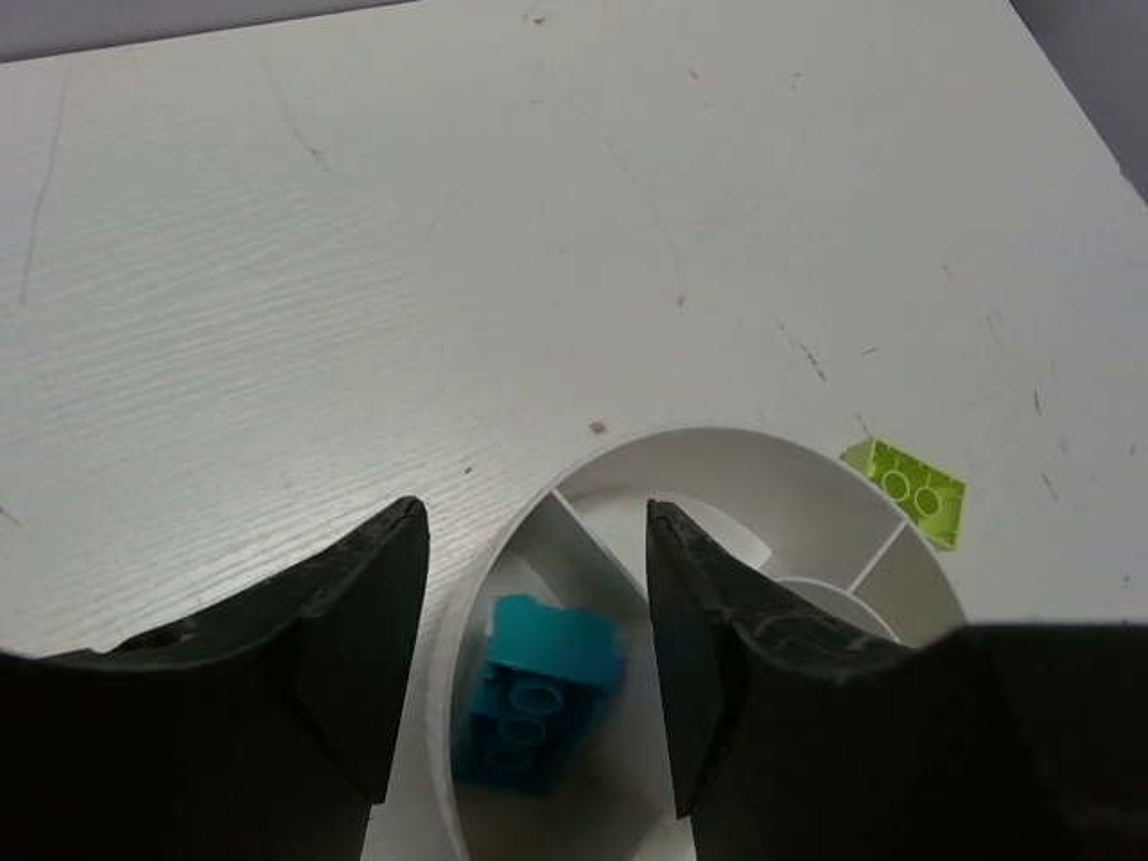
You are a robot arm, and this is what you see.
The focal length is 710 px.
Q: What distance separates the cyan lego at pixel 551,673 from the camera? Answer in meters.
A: Close to 0.163 m.
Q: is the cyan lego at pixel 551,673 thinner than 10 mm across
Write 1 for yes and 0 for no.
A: 0
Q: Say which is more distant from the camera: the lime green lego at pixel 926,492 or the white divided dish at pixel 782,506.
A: It's the lime green lego.
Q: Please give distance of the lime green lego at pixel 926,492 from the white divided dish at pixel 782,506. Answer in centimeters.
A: Roughly 10.3 cm.
